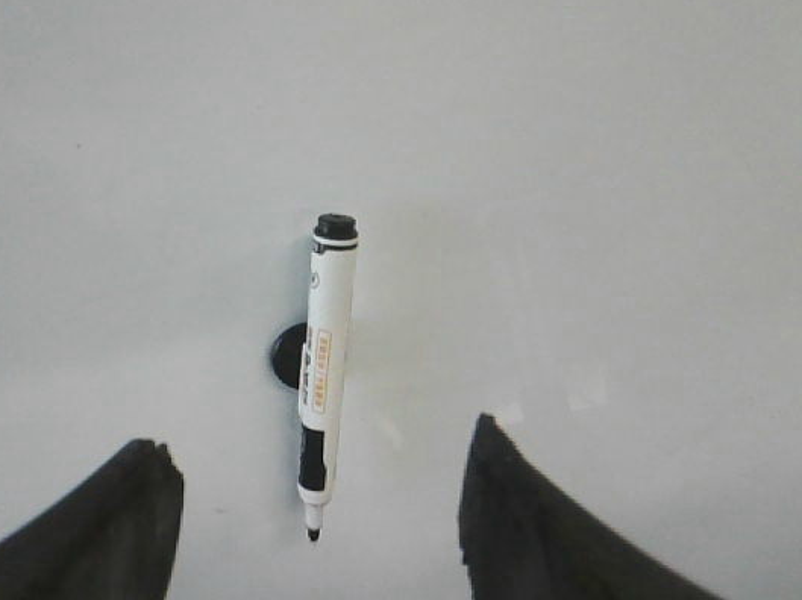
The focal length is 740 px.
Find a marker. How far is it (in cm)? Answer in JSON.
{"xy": [335, 235], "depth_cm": 24.5}
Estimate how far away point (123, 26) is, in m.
0.23
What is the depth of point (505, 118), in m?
0.26
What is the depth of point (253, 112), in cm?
24.7
